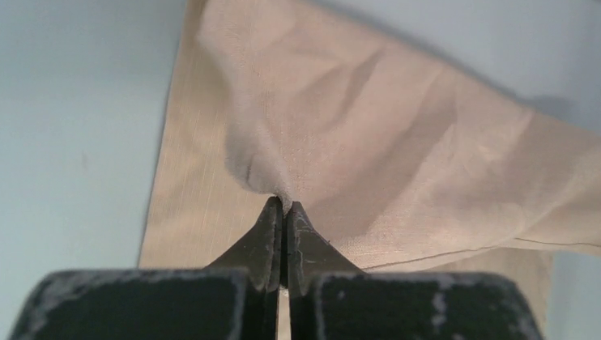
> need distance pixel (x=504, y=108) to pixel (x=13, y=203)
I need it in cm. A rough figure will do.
38 cm
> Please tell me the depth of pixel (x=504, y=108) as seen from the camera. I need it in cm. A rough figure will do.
33 cm
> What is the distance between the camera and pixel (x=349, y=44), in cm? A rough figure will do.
26 cm
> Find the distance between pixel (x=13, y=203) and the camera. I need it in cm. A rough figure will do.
17 cm
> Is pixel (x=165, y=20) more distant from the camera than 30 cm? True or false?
false
